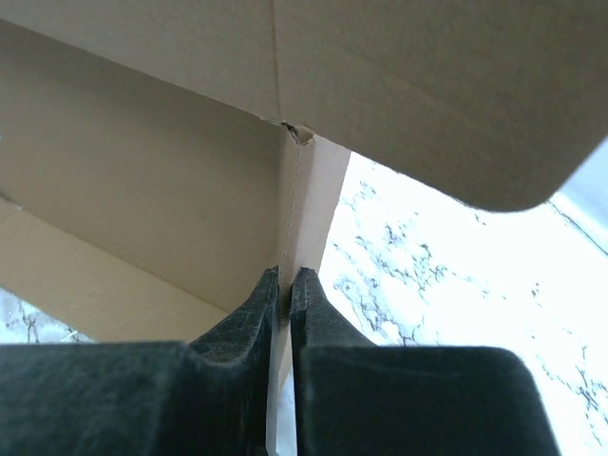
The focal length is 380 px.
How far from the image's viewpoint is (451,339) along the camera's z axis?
0.860ft

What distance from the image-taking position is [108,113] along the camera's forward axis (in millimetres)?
171

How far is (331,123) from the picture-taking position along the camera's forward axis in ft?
0.252

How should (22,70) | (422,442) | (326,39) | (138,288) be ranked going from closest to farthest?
(422,442) < (326,39) < (22,70) < (138,288)

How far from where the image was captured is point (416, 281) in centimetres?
29.0

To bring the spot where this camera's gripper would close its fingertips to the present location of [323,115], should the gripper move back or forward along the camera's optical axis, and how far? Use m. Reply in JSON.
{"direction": "back", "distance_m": 0.072}

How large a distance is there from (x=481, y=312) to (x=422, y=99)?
0.843 feet

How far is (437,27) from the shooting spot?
0.055 meters

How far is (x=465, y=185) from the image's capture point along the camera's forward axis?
0.222ft

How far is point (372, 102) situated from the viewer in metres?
0.068

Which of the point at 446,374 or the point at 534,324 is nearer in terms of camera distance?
the point at 446,374

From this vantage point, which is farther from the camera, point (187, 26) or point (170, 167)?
point (170, 167)

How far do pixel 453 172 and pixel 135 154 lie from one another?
0.162 m

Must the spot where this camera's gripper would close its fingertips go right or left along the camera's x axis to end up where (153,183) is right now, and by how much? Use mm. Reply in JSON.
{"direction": "left", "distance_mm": 71}

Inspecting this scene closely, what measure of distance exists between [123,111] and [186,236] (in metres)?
0.071

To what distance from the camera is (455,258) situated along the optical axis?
307mm

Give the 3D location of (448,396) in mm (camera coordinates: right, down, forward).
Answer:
(12, 14, 31)

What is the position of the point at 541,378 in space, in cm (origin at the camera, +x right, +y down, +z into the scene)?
(15.9, 10.0, 24.9)

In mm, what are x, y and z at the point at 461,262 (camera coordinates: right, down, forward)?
(127, 27, 305)

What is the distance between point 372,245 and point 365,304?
55mm

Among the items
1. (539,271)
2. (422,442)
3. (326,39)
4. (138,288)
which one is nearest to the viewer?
(422,442)

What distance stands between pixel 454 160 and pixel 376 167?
0.313 m

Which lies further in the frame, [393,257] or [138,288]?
[393,257]

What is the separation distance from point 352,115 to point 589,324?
30.5 centimetres

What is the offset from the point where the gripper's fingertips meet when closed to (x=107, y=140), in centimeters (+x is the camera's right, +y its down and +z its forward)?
(-9.1, -6.2, 3.3)

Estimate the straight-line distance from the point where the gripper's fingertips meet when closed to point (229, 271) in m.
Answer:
0.073

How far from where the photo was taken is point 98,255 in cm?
25.2
